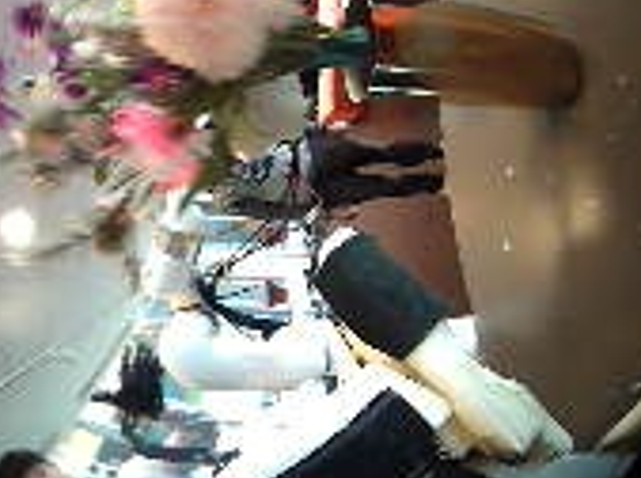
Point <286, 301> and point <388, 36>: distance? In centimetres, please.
427.7
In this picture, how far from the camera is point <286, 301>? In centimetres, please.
431.4
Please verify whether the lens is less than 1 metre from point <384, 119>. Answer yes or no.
no
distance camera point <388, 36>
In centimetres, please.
20.6
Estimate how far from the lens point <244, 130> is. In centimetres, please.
23.7
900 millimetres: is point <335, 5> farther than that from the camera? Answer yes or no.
yes
